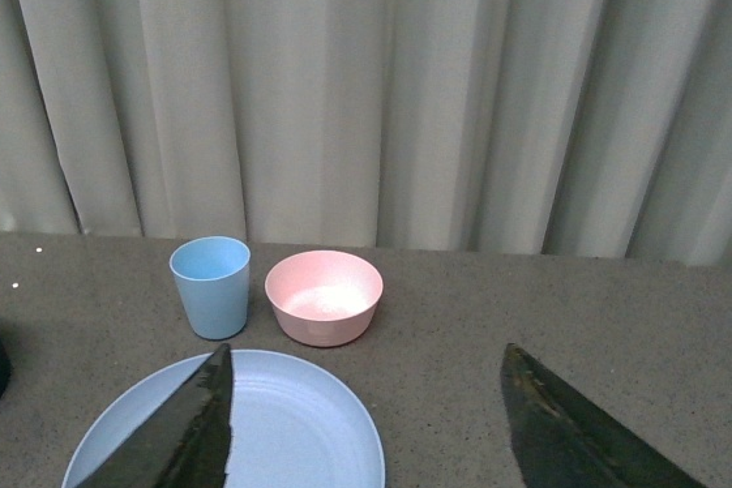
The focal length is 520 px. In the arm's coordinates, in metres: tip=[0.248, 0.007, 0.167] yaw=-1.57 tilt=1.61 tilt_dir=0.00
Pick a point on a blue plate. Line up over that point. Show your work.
Blue plate: pixel (304, 484)
Where the gripper would land: below the image
Offset right in the image ≈ -0.023 m
Offset up in the image ≈ 0.176 m
Image right, in the arm's axes = (cos(yaw), sin(yaw)) = (cos(-1.57), sin(-1.57)) = (0.001, -1.000)
Image up, in the arm's axes = (-sin(yaw), cos(yaw)) = (1.000, 0.001)
Move = offset right × image right + offset up × image up = -0.023 × (0.001, -1.000) + 0.176 × (1.000, 0.001) = (0.176, 0.023) m
Target = tip + move = (0.248, 0.007) + (0.176, 0.023) = (0.424, 0.030) m
Distance to move = √(0.176² + 0.023²) = 0.177 m
Lined up to begin with (within 0.02 m)? 0.177 ≥ 0.02, so no
